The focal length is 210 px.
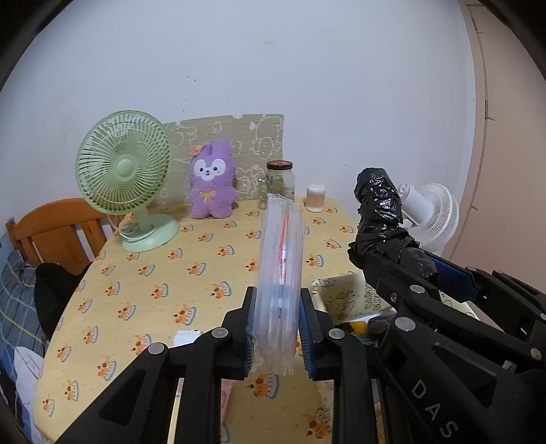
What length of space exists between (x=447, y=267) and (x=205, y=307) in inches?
12.50

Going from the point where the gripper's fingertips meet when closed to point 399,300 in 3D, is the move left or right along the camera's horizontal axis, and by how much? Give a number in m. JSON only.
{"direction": "right", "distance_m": 0.052}

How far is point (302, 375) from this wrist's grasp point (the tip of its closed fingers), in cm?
16.2

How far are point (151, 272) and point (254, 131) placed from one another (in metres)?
0.477

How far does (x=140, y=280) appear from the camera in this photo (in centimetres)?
35.1

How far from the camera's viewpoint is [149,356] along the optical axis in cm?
5.6

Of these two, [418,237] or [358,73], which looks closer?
[358,73]

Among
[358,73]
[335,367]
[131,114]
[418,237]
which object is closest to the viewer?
[335,367]

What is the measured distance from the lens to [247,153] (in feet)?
1.976

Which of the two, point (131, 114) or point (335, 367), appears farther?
point (131, 114)

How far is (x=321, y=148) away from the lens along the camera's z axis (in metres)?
0.633

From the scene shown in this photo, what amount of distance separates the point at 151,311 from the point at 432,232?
81.8cm

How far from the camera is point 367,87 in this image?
20.93 inches

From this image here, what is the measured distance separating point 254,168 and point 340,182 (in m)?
0.305

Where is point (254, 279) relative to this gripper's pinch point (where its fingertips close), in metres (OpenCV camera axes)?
(-0.037, 0.036, 0.237)

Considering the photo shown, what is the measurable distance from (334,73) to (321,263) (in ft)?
1.946

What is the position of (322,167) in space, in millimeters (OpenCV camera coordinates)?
(159, -242, 667)

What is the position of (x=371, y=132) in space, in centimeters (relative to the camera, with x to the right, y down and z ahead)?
(34.1, -38.1, 62.3)

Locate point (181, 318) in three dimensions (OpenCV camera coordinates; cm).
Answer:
(-14.6, 12.2, 28.7)

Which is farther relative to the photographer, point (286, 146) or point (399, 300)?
point (286, 146)

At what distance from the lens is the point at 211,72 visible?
44.2 cm

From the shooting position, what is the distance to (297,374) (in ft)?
0.721

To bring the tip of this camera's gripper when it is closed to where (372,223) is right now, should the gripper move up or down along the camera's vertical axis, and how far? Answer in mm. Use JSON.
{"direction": "up", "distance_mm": 45}

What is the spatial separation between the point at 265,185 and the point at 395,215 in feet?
1.587

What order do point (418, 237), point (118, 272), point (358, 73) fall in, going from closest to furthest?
point (118, 272)
point (358, 73)
point (418, 237)

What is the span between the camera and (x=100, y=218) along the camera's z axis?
57.0 centimetres

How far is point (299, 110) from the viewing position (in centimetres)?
55.6
